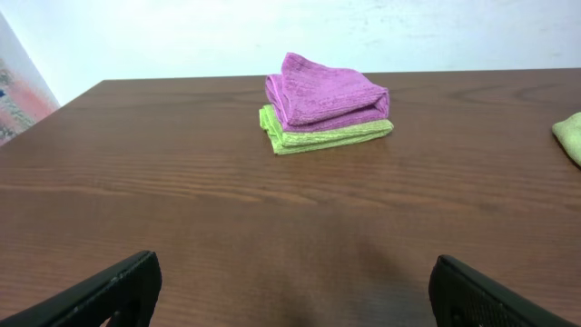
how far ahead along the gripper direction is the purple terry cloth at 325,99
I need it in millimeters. 295 mm
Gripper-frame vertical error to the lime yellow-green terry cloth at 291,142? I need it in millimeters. Down 66 mm
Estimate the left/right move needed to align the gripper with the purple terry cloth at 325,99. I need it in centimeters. Right 4.1 cm
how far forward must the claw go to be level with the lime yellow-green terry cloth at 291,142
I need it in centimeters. 27.4 cm
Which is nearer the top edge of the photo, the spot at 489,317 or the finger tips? The finger tips
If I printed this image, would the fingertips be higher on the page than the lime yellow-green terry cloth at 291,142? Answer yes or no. No
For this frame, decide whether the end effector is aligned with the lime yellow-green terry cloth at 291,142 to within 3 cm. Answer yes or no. No
